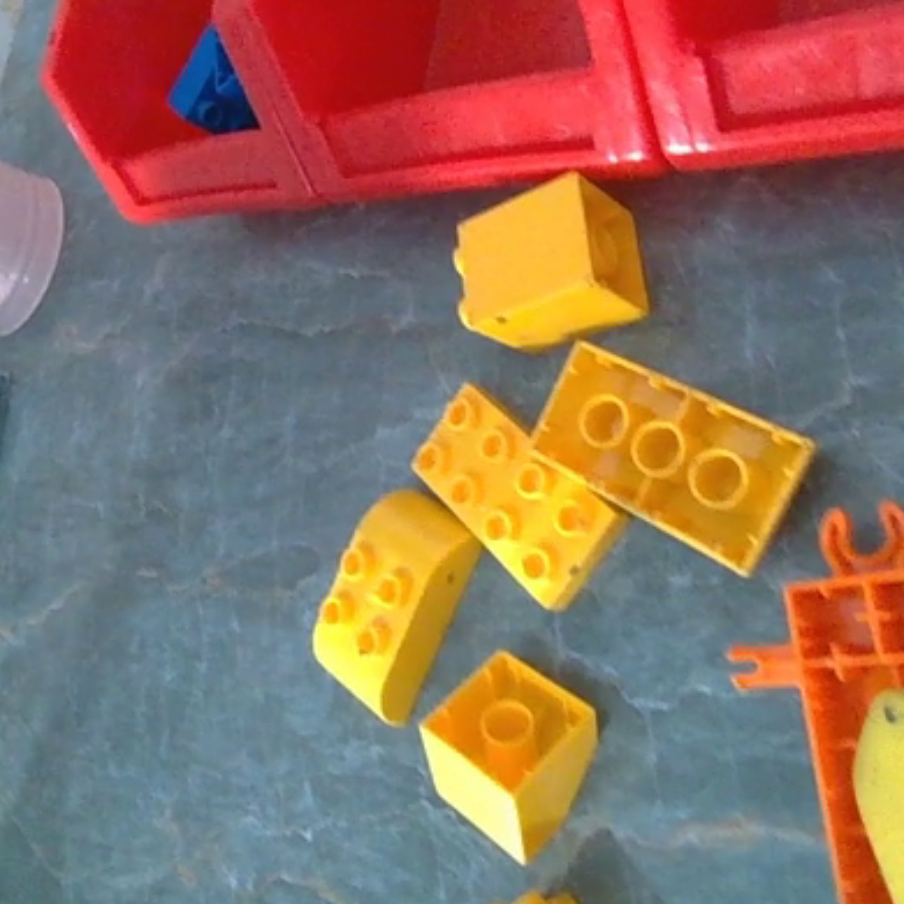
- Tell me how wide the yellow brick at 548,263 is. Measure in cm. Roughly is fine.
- 5 cm
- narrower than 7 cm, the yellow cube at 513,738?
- Yes
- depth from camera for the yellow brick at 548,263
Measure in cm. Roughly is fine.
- 23 cm
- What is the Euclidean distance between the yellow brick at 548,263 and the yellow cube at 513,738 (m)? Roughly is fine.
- 0.12 m
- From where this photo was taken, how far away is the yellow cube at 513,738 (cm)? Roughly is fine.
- 23 cm
